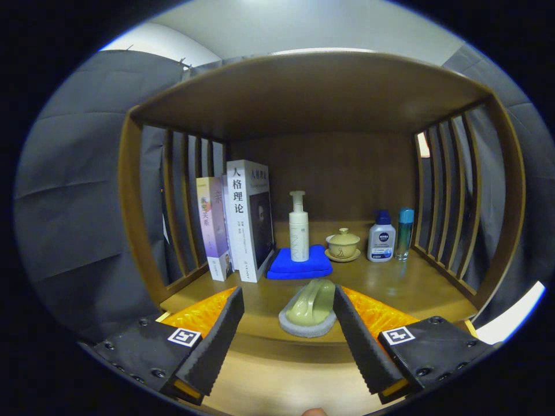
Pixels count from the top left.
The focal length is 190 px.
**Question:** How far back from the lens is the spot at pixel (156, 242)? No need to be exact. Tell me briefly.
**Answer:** 69 cm, roughly.

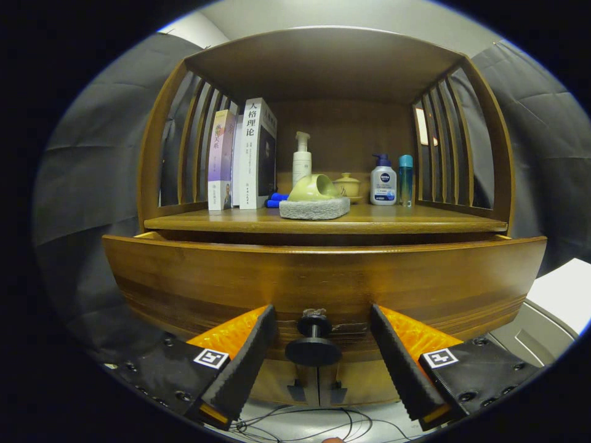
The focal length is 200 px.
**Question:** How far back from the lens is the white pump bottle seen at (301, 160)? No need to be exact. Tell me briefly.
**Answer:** 43 cm, roughly.

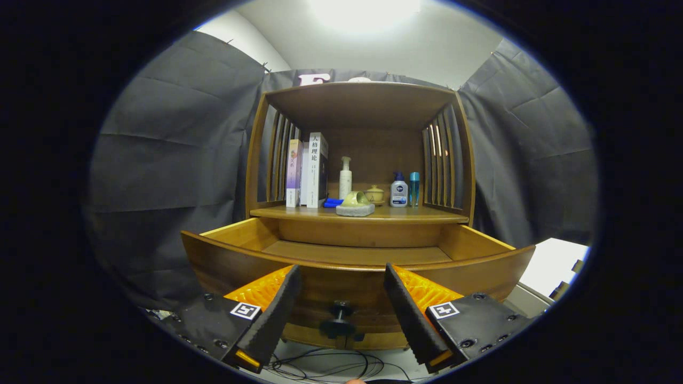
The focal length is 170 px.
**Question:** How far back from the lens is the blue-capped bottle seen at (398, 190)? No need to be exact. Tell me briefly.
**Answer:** 59 cm, roughly.

